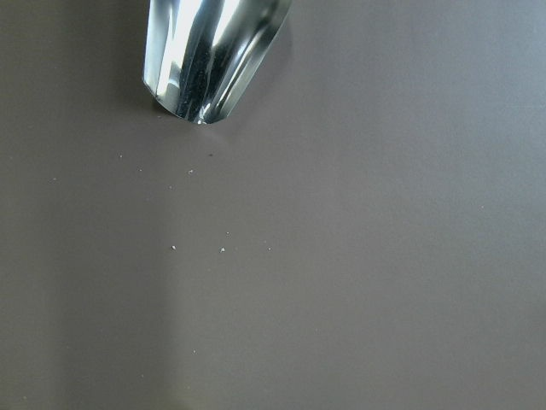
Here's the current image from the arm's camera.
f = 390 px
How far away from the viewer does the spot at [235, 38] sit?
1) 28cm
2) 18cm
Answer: 1)
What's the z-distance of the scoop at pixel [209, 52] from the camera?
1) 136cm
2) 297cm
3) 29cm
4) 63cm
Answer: 3)
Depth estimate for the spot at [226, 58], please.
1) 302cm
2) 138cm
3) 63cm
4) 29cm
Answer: 4)
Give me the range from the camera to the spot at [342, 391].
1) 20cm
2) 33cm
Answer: 2)
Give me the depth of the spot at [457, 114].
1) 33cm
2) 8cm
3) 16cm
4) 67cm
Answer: 1)
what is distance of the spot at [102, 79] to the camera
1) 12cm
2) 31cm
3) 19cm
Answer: 2)
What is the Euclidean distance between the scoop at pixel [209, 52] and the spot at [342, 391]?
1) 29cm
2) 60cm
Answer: 1)
